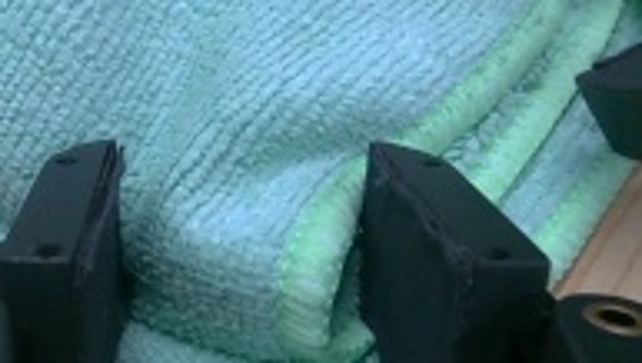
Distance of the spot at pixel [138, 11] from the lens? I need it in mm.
Its depth is about 102 millimetres.
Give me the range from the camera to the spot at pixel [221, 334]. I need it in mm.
That's 89 millimetres.
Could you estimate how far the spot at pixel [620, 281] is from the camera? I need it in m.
0.119 metres from the camera.
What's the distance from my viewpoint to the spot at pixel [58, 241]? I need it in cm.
Maybe 7.1 centimetres.
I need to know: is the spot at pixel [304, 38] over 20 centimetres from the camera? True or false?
false
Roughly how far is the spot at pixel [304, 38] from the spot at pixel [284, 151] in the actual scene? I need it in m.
~0.018 metres
